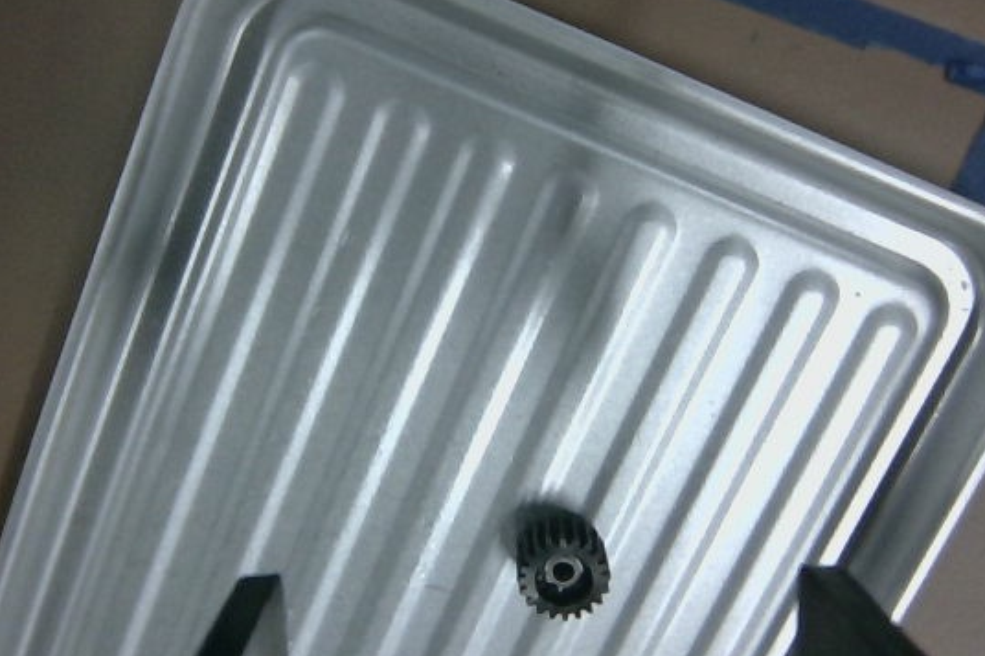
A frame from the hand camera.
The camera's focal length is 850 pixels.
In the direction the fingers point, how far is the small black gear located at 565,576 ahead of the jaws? approx. 3.7 centimetres
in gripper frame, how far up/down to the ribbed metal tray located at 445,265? 6.0 centimetres up
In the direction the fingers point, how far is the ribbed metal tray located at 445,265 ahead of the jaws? approx. 3.7 centimetres
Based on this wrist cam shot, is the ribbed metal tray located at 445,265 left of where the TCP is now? yes
